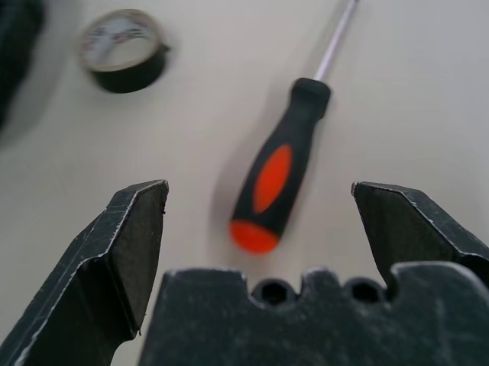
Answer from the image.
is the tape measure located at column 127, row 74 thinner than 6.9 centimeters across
Yes
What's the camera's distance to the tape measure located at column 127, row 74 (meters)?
0.172 meters.
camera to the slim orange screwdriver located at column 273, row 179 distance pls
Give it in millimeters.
139 millimeters, roughly.
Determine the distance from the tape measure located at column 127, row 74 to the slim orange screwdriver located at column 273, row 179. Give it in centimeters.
About 10.7 centimeters.
